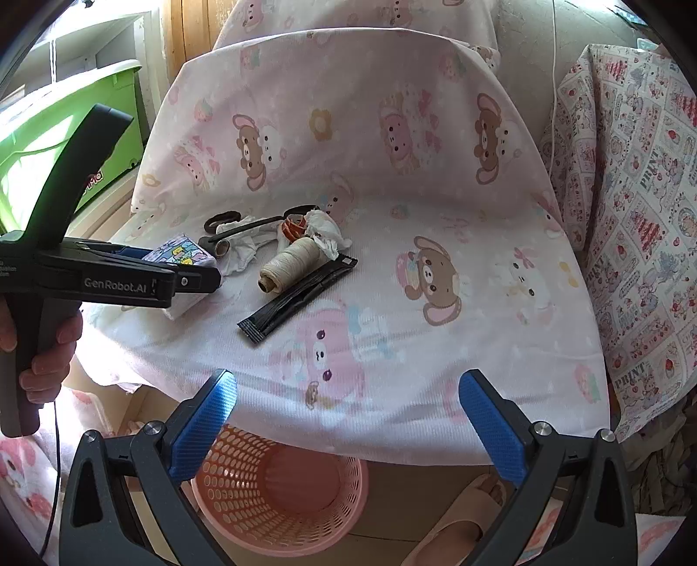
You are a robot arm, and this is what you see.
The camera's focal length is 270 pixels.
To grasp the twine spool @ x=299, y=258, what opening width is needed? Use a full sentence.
The twine spool @ x=299, y=258 measures 2.4 centimeters across.
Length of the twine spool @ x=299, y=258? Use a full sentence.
The length of the twine spool @ x=299, y=258 is about 5.4 centimeters.
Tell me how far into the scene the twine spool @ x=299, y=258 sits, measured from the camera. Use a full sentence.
The image puts the twine spool @ x=299, y=258 at a depth of 19.5 centimeters.
